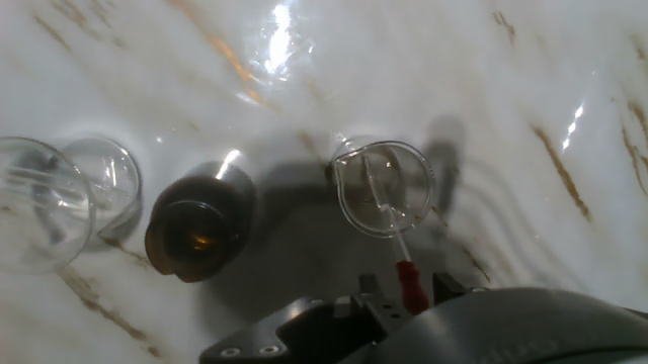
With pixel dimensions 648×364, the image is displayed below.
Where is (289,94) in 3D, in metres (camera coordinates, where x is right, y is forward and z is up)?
(-0.029, 0.323, 0.063)

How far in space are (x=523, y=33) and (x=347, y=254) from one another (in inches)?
8.18

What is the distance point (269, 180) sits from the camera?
0.333 meters

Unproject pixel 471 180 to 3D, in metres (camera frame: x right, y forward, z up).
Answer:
(0.108, 0.351, 0.003)

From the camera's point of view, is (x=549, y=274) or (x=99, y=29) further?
(x=549, y=274)

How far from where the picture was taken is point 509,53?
0.336 metres

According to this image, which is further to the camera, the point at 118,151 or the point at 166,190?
the point at 118,151

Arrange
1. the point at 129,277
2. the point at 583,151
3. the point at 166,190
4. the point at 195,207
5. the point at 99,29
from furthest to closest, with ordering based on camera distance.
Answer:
the point at 583,151, the point at 129,277, the point at 99,29, the point at 166,190, the point at 195,207

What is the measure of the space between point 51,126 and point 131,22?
0.290 feet

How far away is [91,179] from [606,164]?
15.14 inches

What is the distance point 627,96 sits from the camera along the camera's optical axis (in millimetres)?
352

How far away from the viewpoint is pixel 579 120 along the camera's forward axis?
0.352 metres

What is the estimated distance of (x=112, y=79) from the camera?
0.308m

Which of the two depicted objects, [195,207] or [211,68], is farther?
[211,68]

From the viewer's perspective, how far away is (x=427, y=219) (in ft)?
1.158

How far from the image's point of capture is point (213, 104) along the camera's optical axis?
319mm

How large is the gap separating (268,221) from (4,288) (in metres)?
0.191

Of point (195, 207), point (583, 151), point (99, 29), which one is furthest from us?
point (583, 151)

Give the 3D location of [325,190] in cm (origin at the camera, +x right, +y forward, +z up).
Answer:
(-0.4, 33.9, -0.5)

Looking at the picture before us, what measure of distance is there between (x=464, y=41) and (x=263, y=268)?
0.222m

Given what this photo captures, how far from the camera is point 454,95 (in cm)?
33.7

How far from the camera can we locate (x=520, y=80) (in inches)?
13.42

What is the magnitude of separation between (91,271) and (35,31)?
166 millimetres
